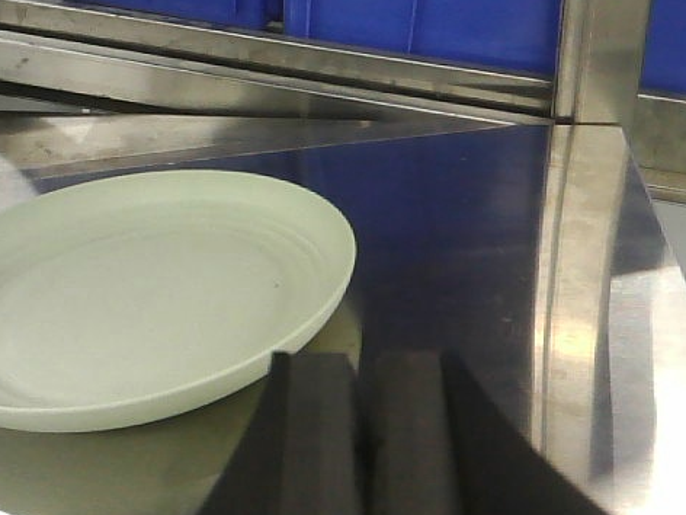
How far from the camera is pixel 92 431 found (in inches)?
12.20

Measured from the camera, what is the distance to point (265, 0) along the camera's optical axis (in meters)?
0.731

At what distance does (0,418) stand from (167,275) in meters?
0.131

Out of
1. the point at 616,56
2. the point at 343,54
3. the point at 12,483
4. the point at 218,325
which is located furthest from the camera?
the point at 343,54

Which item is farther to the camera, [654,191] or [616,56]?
[654,191]

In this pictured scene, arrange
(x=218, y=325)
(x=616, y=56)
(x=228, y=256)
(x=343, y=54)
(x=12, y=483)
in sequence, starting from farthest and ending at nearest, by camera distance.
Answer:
(x=343, y=54) → (x=616, y=56) → (x=228, y=256) → (x=218, y=325) → (x=12, y=483)

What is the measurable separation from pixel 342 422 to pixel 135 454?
23.0 centimetres

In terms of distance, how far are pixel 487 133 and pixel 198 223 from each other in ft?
0.865

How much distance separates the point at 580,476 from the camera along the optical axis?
28.1cm

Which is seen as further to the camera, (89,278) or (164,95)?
(164,95)

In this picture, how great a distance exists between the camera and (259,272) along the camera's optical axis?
0.398 m

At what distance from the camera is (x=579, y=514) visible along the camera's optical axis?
73mm

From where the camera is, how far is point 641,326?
35.4 cm

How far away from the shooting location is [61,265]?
40.9cm

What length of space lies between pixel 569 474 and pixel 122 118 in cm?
50.0

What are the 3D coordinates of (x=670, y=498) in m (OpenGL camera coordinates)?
(0.121, -0.088, -0.270)

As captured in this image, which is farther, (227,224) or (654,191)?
(654,191)

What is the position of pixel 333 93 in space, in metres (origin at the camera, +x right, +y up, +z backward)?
(-0.009, 0.147, -0.635)

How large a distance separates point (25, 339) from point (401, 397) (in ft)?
1.001

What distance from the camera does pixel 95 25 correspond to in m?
0.661

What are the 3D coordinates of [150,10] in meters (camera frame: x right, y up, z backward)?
(-0.202, 0.259, -0.748)

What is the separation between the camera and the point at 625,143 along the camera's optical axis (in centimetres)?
55.1
